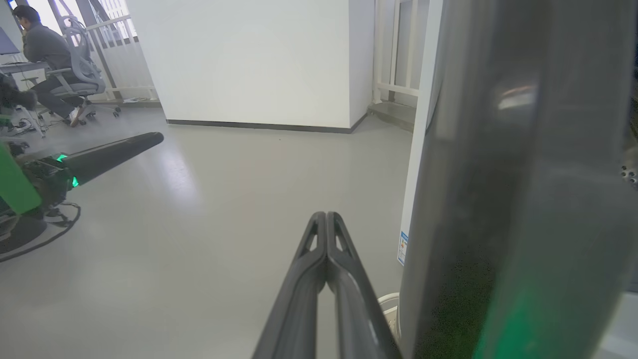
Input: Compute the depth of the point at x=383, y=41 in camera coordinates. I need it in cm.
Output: Approximately 155.0 centimeters.
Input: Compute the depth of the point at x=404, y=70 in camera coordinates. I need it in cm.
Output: Approximately 163.2 centimeters.
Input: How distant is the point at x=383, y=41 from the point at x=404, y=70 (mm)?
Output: Straight line: 233 millimeters.
